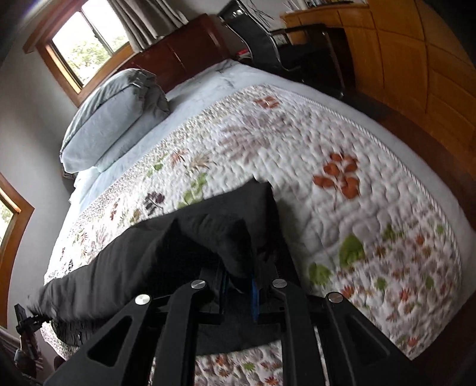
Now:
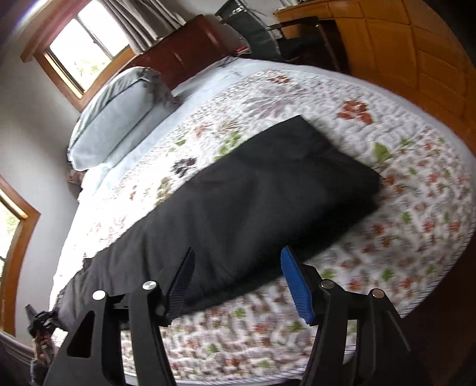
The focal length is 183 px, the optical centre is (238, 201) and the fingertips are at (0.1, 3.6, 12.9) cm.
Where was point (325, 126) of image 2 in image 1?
[296, 193]
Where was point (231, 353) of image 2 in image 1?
out of view
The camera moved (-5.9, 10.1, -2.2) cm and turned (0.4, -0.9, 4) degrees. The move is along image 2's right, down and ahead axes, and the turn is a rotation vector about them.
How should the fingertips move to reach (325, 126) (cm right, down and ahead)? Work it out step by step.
In image 1: (296, 193)
Lens distortion: too large to triangulate
Depth ≈ 23.2 cm
Right of the camera ≈ 13.0 cm
Down from the camera ≈ -11.2 cm
Offset = (right, down, depth) − fingertips = (13.0, -11.2, 23.2) − (0.1, 3.6, 12.9) = (12.9, -14.8, 10.3) cm
Between the fingers? no
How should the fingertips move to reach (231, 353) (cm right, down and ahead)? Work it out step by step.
In image 1: out of view, so can't triangulate
Depth ≈ 15.3 cm
Right of the camera ≈ -0.7 cm
Down from the camera ≈ 17.1 cm
Offset = (right, down, depth) − fingertips = (-0.7, 17.1, 15.3) − (0.1, 3.6, 12.9) = (-0.8, 13.5, 2.4) cm
Between the fingers? no
